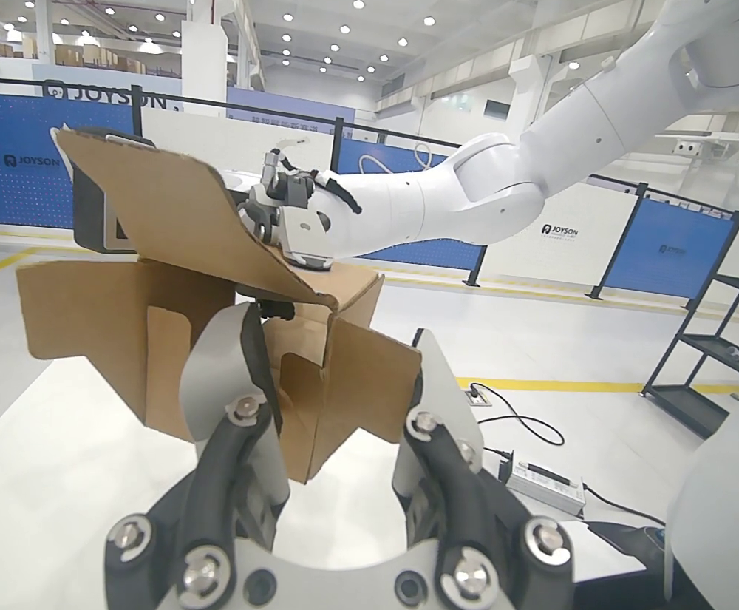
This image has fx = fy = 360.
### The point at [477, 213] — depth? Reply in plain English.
421 millimeters from the camera.

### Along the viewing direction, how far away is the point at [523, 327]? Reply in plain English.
Somewhere near 2759 millimeters.

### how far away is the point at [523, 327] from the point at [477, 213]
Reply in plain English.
About 2576 millimeters.

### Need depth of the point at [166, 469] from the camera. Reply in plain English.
The point at [166, 469] sits about 357 millimeters away.

